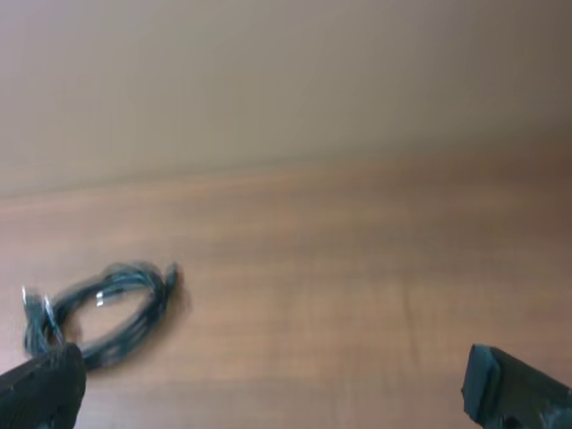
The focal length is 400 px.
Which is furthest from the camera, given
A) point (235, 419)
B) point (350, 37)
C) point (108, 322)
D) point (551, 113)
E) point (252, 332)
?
point (551, 113)

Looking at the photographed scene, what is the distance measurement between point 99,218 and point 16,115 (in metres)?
0.23

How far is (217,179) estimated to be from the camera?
2.041 feet

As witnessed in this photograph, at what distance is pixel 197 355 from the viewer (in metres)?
0.33

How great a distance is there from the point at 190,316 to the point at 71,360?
287 millimetres

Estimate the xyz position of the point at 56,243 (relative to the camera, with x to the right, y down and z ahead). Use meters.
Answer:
(-0.303, 0.039, 0.526)

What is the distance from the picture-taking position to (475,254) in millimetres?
378

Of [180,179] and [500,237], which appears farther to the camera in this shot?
[180,179]

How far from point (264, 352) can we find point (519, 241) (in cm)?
26.4

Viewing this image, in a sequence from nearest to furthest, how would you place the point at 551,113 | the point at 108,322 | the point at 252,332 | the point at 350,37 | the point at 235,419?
the point at 235,419
the point at 252,332
the point at 108,322
the point at 350,37
the point at 551,113

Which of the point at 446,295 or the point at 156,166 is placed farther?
the point at 156,166

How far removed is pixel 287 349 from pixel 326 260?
0.11 m

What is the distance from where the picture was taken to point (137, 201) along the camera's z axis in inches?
23.48

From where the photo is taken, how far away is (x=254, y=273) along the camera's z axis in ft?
1.34

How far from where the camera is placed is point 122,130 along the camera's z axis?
0.63 metres

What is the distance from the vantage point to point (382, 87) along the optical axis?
1.905 ft

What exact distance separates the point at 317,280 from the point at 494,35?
425 mm

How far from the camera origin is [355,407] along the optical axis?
266mm

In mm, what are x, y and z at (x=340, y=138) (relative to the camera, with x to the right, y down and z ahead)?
(84, -117, 621)

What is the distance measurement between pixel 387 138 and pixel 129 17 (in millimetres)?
405

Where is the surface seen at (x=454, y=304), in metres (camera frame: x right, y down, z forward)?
(0.139, 0.074, 0.331)

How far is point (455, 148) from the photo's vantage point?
0.59 m

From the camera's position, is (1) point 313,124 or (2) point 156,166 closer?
(1) point 313,124
